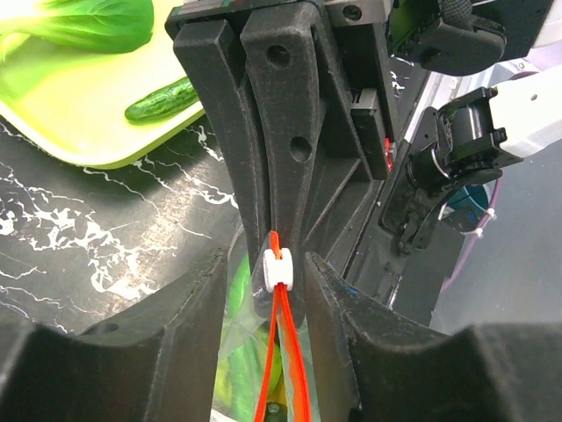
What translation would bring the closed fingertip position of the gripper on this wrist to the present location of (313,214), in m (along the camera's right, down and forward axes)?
(0.021, -0.018, 0.013)

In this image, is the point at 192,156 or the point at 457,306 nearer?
the point at 192,156

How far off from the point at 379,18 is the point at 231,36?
49 mm

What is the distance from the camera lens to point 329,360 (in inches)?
3.37

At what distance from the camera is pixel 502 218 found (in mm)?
533

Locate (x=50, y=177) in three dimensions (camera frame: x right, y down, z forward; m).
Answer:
(-0.247, -0.036, 0.396)

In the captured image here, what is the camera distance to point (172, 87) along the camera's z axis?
0.426 meters

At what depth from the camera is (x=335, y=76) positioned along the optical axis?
0.439 ft

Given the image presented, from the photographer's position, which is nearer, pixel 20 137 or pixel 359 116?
pixel 359 116

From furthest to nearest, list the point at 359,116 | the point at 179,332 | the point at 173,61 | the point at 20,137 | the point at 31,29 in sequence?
the point at 173,61 → the point at 20,137 → the point at 31,29 → the point at 359,116 → the point at 179,332

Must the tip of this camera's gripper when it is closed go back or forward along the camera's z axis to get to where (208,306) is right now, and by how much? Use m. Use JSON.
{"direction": "back", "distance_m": 0.045}

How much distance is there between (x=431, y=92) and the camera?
0.559m

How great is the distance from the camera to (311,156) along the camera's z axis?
13.6cm

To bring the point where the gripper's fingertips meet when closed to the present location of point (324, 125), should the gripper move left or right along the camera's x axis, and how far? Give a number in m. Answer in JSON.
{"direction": "right", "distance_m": 0.024}

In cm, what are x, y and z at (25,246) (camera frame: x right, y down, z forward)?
(-25.9, 3.6, 37.2)

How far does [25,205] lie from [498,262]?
0.576m

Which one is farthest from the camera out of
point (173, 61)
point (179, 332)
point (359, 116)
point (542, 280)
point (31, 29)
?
point (542, 280)

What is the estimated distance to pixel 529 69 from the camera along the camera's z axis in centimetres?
60.6

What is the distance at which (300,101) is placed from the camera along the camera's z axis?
4.94 inches

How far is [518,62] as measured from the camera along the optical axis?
0.605 metres

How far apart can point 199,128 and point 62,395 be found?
0.439 m

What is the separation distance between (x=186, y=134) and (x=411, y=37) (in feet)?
1.000

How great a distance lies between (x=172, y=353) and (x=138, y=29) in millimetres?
463

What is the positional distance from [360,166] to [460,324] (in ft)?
1.268

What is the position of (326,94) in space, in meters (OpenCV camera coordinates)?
(0.016, -0.042, 0.138)

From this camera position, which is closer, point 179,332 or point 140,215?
point 179,332

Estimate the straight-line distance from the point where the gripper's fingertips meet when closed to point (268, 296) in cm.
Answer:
1.9
